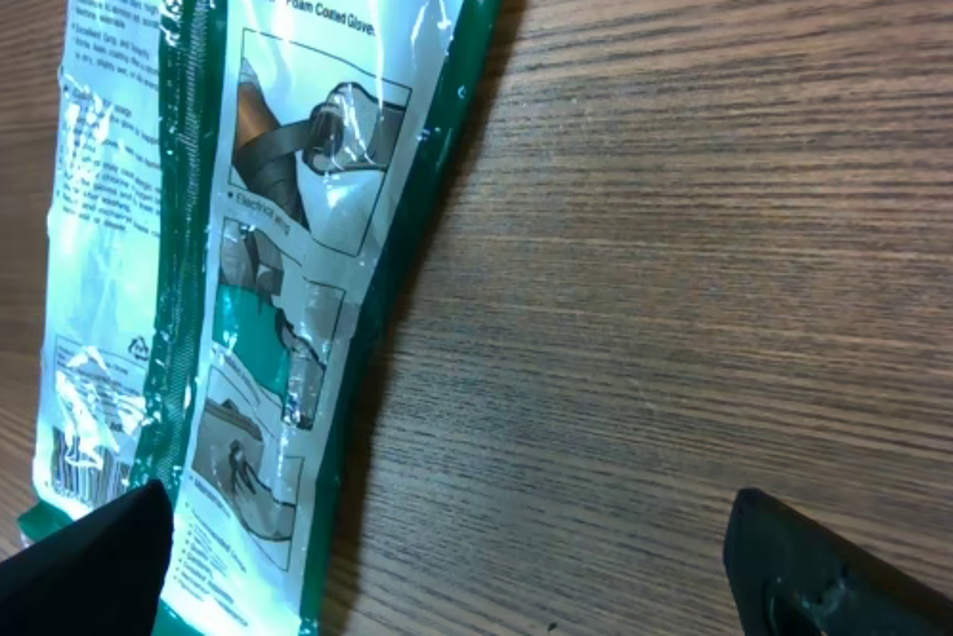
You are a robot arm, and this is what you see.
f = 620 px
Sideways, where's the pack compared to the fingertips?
left 4.2 centimeters
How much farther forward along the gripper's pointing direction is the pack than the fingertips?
8.0 centimeters
